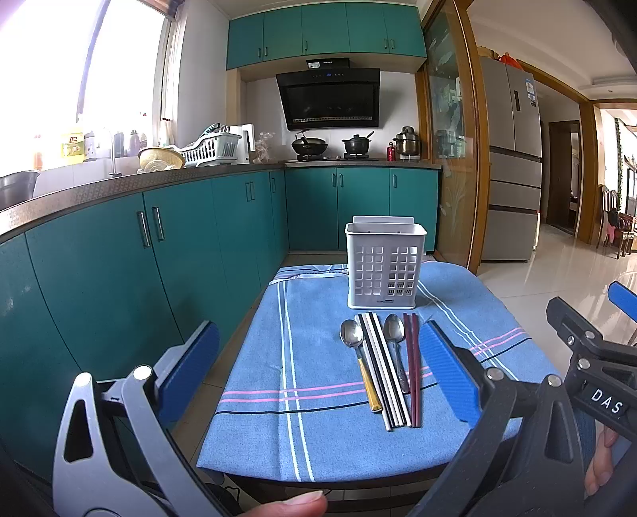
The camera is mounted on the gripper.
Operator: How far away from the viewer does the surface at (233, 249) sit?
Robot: Its depth is about 1074mm.
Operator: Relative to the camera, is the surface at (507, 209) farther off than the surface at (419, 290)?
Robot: Yes.
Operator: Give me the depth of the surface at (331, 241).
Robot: Approximately 2052mm.
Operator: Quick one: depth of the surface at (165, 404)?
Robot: I'd estimate 61mm.
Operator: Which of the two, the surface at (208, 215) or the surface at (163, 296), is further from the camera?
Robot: I'd go with the surface at (208, 215).
